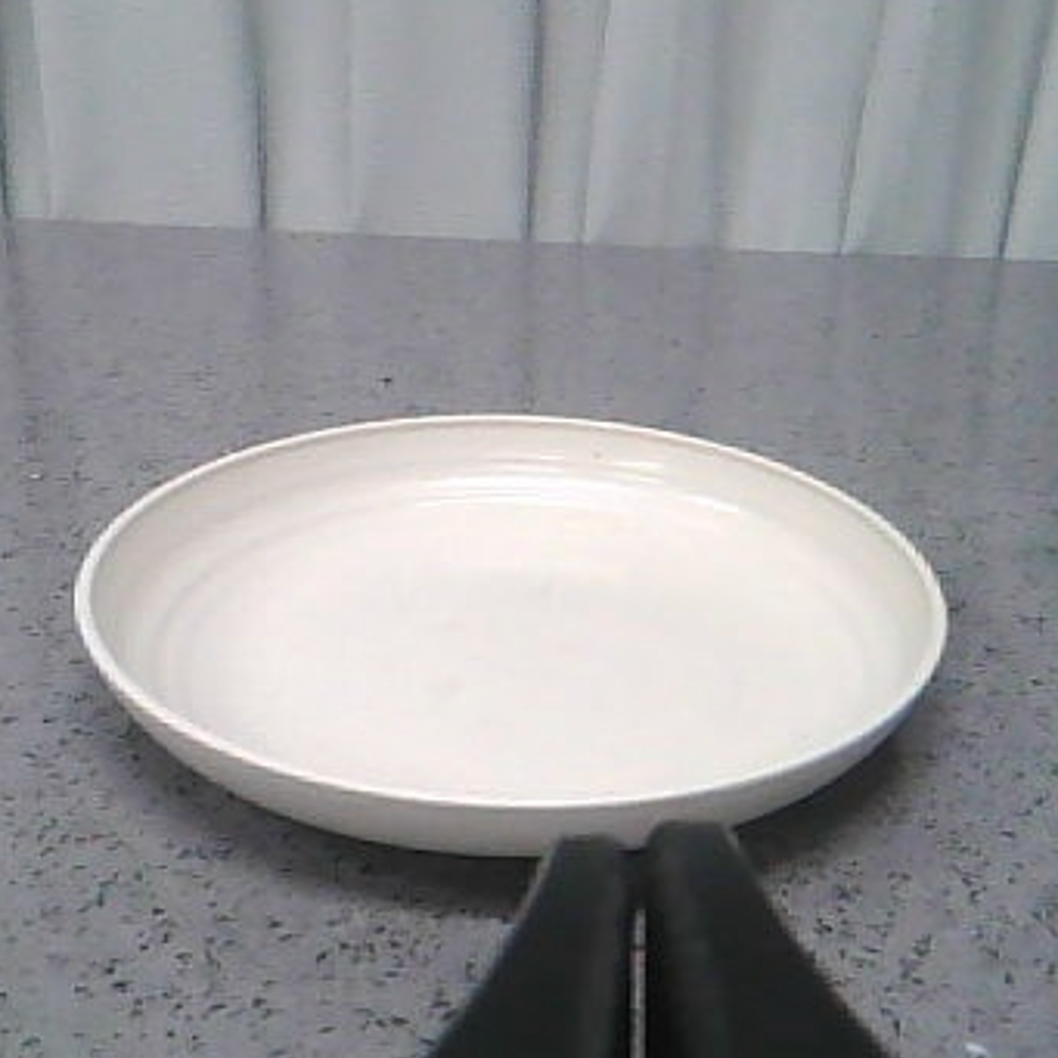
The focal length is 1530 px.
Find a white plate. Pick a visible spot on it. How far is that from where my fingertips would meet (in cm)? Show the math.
Where the fingertips would meet: at (631, 930), depth ~ 12.0 cm
White plate: at (513, 615), depth ~ 38.2 cm
Ahead = object depth - fingertip depth = 38.2 - 12.0 = 26.2 cm
Right of the fingertips ~ -2.9 cm
Down from the fingertips ~ -1.3 cm
Straight-line distance = sqrt(ahead**2 + right**2 + down**2) = sqrt(26.2**2 + (-2.9)**2 + (-1.3)**2) = 26.4 cm
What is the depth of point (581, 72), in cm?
74.2
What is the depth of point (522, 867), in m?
0.299
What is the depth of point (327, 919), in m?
0.283
